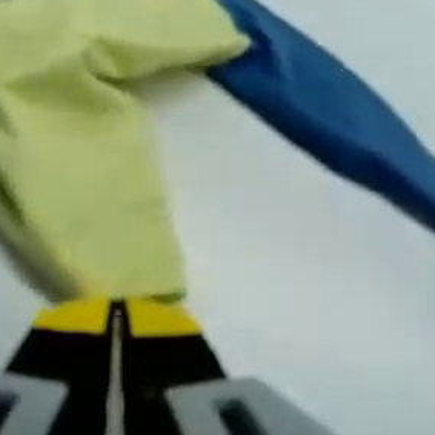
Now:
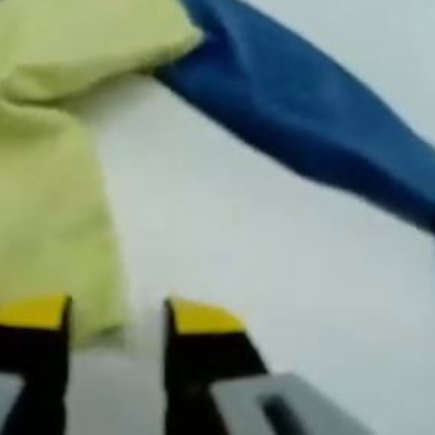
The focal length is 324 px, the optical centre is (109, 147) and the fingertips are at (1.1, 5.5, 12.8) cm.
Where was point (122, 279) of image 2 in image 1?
[179, 251]
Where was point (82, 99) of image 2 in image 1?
[139, 84]
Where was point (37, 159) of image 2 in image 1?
[100, 131]
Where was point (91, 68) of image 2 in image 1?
[150, 58]
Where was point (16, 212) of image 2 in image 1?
[81, 177]
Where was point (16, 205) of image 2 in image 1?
[77, 169]
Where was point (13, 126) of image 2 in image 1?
[73, 100]
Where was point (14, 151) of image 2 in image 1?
[74, 122]
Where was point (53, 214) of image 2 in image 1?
[115, 183]
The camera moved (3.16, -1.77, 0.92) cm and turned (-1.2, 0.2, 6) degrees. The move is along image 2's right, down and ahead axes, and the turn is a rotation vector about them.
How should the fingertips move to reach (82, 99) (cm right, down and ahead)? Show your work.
Same point in image 1: (139, 84)
Lens distortion: small
Corrected for the turn = (139, 84) rotated by (1.2, -0.2, -6) degrees = (131, 74)
Disparity in x = 131 - 82 = 49 px
Pixels from centre = 131 - 109 = 22 px
Depth = (focal length × move right - pixels from centre × move ahead) / disparity = (324 × 3.16 - 22 × 0.92) / 49 = (1023.84 - 20.24) / 49 = 1003.6 / 49 = 20.5 cm
Right of the camera = (x - centre x) × depth / focal length = (82 - 109) × 20.5 / 324 = -1.7 cm
Down from the camera = (y - centre y) × depth / focal length = (99 - 147) × 20.5 / 324 = -3.0 cm
Offset = (right, down, depth) - fingertips = (-1.7, -3.0, 20.5) - (1.1, 5.5, 12.8) = (-2.8, -8.5, 7.7) cm
Between the fingers? no
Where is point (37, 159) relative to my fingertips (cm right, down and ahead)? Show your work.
Same point in image 1: (100, 131)
Lens distortion: small
Corrected for the turn = (100, 131) rotated by (1.2, -0.2, -6) degrees = (97, 125)
Disparity in x = 97 - 37 = 60 px
Pixels from centre = 97 - 109 = -12 px
Depth = (focal length × move right - pixels from centre × move ahead) / disparity = (324 × 3.16 - (-12) × 0.92) / 60 = (1023.84 - (-11.04)) / 60 = 1034.88 / 60 = 17.2 cm
Right of the camera = (x - centre x) × depth / focal length = (37 - 109) × 17.2 / 324 = -3.8 cm
Down from the camera = (y - centre y) × depth / focal length = (159 - 147) × 17.2 / 324 = 0.6 cm
Offset = (right, down, depth) - fingertips = (-3.8, 0.6, 17.2) - (1.1, 5.5, 12.8) = (-4.9, -4.9, 4.4) cm
Between the fingers? no
